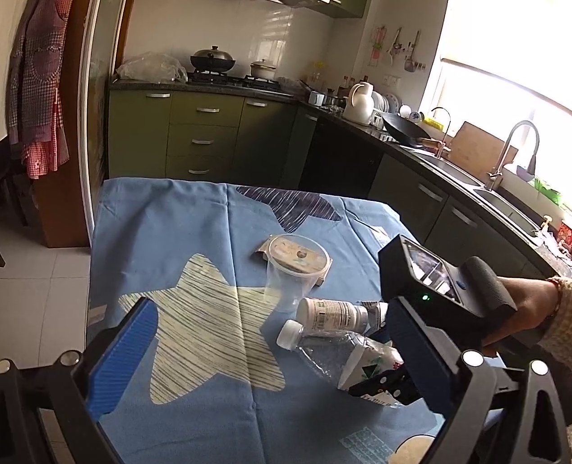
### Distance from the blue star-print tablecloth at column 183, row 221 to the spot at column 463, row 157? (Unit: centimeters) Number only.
147.9

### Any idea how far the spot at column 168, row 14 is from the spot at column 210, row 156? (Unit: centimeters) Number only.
120.1

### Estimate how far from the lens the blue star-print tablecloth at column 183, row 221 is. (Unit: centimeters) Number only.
45.3

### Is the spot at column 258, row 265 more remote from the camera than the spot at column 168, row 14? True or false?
false

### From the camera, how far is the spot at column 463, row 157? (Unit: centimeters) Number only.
127.7

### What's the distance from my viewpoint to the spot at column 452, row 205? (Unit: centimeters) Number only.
92.2

